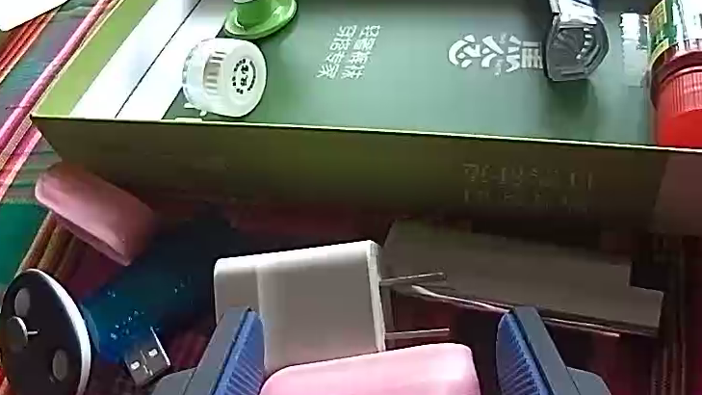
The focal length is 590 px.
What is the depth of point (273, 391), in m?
0.12
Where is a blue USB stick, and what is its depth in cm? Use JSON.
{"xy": [148, 307], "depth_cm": 15.5}
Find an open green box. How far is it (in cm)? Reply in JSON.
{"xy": [418, 172], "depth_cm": 15.5}
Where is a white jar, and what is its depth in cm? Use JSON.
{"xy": [225, 76], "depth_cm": 19.8}
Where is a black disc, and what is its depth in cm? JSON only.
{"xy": [42, 336], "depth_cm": 14.8}
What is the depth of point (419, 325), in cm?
15.1
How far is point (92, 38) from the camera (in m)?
0.21
